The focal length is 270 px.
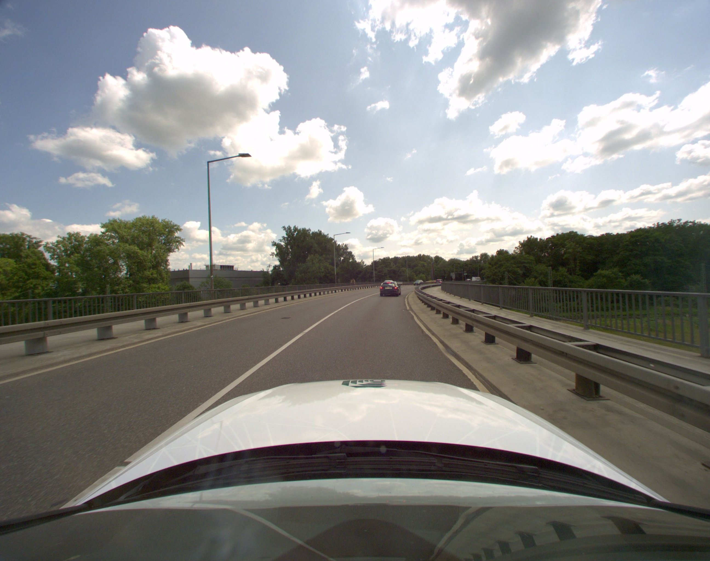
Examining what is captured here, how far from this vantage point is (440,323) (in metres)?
8.89

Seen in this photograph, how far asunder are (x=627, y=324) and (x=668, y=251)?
102947 mm

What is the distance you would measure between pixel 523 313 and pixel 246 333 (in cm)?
953

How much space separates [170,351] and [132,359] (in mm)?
682

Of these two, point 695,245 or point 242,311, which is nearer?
point 242,311

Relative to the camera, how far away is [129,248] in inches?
3083

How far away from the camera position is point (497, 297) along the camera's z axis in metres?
11.8

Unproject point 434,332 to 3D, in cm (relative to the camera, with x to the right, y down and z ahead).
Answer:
(212, 150, 753)

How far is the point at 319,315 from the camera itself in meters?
11.7

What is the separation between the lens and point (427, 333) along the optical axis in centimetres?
752

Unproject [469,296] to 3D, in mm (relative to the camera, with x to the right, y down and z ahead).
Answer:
(6618, 1048, 16014)

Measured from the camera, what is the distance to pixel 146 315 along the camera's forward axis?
7.52m

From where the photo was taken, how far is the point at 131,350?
588 centimetres

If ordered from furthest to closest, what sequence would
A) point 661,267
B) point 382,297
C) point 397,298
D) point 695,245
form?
point 695,245 > point 661,267 > point 382,297 > point 397,298

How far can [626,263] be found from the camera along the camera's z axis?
74335 mm

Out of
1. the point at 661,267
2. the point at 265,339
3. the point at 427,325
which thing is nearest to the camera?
the point at 265,339

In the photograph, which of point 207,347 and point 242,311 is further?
point 242,311

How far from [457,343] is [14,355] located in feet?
30.2

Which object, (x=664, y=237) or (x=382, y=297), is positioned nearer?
(x=382, y=297)

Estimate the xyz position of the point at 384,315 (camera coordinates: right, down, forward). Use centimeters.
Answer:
(107, 158, 1158)

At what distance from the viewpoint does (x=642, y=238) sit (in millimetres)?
73054

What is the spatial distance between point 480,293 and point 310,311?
889 centimetres

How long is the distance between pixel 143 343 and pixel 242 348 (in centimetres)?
263
